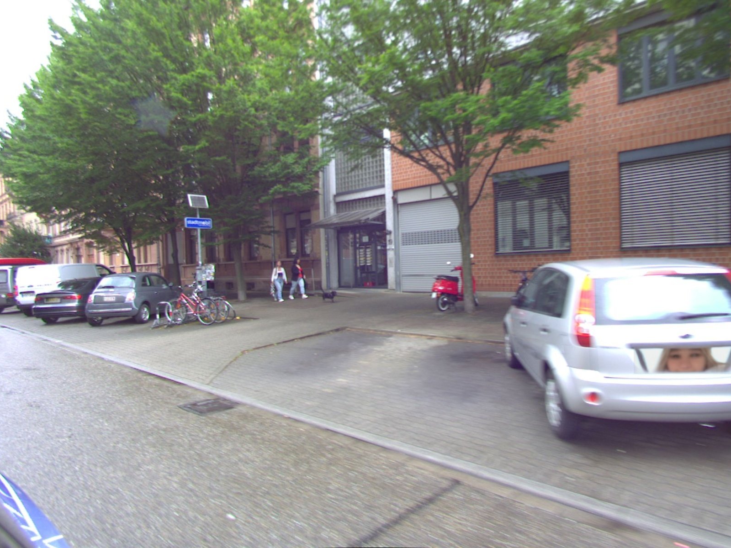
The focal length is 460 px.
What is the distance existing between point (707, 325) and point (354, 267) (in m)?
16.0

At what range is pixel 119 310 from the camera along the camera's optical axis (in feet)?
43.1

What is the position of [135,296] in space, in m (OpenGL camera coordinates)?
(-6.68, -0.64, -13.44)

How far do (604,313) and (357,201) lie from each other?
51.7ft

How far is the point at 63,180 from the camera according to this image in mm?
17381

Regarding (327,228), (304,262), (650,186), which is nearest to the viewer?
(650,186)

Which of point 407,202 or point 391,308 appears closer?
point 391,308

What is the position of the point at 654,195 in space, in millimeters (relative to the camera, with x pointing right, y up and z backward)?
(7263, 1912, -11239)

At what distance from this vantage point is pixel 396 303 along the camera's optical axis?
1419cm

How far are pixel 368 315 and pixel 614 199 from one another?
7.14 metres

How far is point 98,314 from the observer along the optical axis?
518 inches

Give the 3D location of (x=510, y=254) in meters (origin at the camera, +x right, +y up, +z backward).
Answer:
(4.51, 0.58, -14.05)

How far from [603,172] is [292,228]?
13.7 m

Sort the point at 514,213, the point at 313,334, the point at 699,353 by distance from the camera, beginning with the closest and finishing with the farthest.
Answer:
the point at 699,353
the point at 313,334
the point at 514,213

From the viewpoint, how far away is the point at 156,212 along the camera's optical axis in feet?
60.4

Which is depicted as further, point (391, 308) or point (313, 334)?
point (391, 308)

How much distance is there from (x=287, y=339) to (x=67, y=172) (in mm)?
12593

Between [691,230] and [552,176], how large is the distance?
12.3ft

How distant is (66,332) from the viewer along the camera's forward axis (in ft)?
41.6

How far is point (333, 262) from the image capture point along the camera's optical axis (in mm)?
19488

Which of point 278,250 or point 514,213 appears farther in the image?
point 278,250

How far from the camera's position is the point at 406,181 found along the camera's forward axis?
1653 cm

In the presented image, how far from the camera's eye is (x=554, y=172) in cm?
1289
